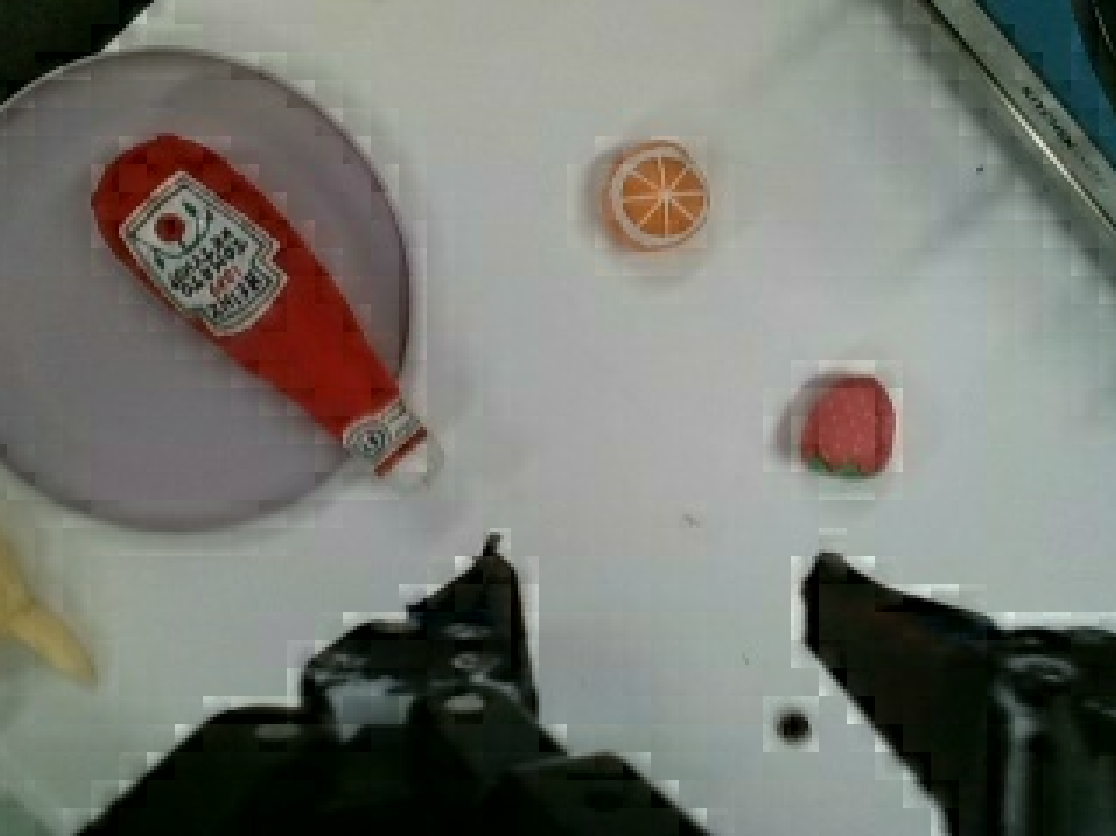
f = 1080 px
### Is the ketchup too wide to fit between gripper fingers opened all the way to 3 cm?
yes

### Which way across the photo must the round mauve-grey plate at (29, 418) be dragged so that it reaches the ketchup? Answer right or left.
right

